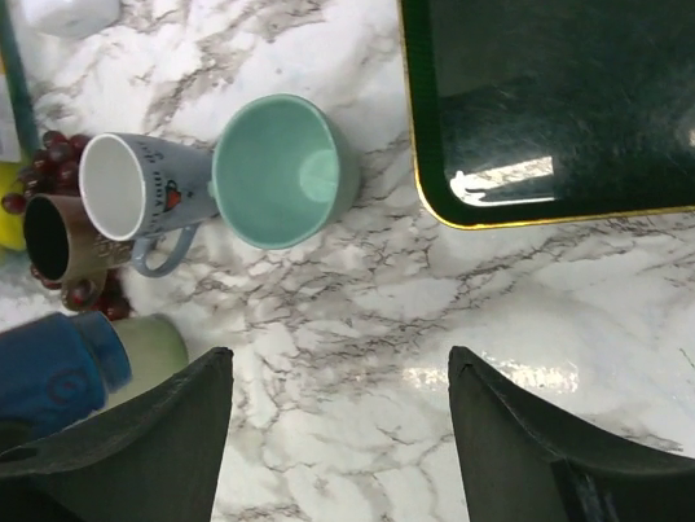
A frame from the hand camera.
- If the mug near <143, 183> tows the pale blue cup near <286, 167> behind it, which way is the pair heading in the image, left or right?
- left
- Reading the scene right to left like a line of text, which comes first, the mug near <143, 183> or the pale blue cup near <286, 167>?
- the pale blue cup
